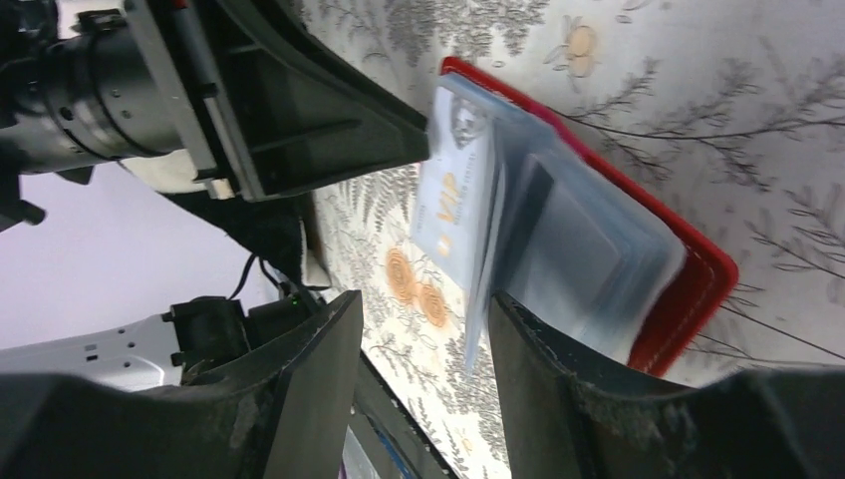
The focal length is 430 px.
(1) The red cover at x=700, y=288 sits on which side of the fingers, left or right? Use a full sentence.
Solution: In the photo, the red cover at x=700, y=288 is found to the right of the gripper.
